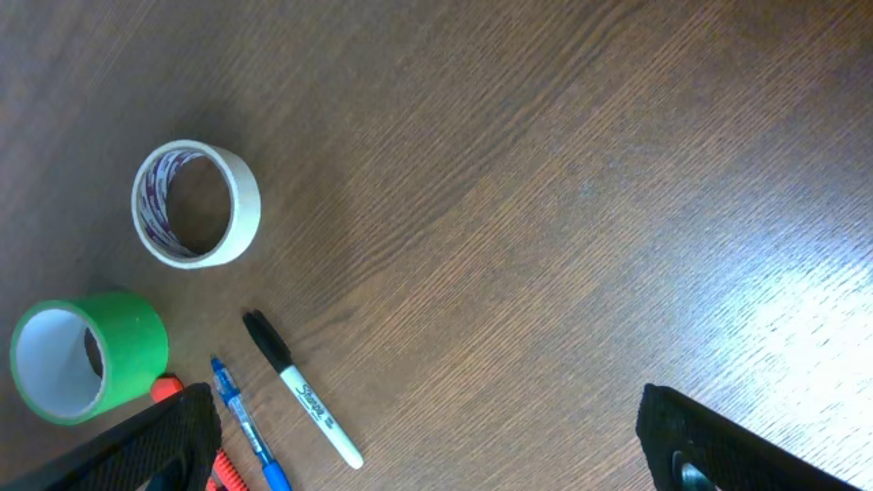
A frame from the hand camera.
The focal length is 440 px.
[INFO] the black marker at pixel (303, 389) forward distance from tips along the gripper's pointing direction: 17.2 centimeters.
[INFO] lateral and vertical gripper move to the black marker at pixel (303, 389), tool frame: Left 9.4 centimeters, down 15.5 centimeters.
